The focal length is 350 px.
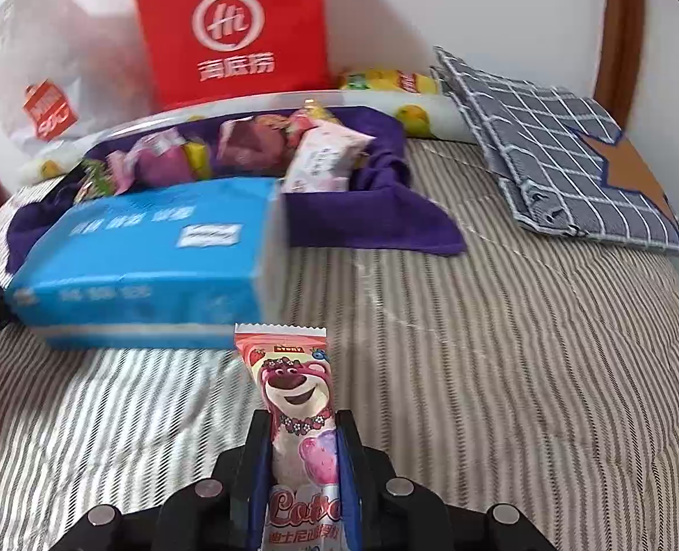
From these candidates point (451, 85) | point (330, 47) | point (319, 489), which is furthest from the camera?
point (330, 47)

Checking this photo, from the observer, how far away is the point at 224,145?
0.761ft

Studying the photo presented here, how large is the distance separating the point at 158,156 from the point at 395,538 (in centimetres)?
22.5

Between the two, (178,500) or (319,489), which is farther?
(319,489)

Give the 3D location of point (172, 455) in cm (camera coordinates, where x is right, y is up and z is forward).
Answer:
(-7.3, -7.7, 12.7)

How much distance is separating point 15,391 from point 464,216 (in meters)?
0.345

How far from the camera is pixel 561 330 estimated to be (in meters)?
0.186

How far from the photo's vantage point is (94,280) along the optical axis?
0.433ft

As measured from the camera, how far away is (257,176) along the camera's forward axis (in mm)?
259

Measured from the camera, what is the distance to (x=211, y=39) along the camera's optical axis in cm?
34.2

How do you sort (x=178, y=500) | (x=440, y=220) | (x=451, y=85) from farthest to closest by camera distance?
1. (x=451, y=85)
2. (x=440, y=220)
3. (x=178, y=500)

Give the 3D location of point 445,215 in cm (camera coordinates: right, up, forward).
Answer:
(7.2, 4.3, 23.2)

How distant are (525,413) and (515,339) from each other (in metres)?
0.046

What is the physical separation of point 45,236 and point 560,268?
351mm

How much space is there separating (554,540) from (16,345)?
13.47 inches

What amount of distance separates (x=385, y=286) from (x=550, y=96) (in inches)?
16.56

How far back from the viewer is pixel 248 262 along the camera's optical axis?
0.137 metres

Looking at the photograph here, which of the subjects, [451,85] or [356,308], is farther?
[451,85]

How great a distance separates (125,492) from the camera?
111mm

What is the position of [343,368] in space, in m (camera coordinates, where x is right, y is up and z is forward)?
(0.002, -0.044, 0.166)

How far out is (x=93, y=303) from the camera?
139 millimetres

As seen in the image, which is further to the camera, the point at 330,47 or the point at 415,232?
the point at 330,47

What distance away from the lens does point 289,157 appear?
0.876ft
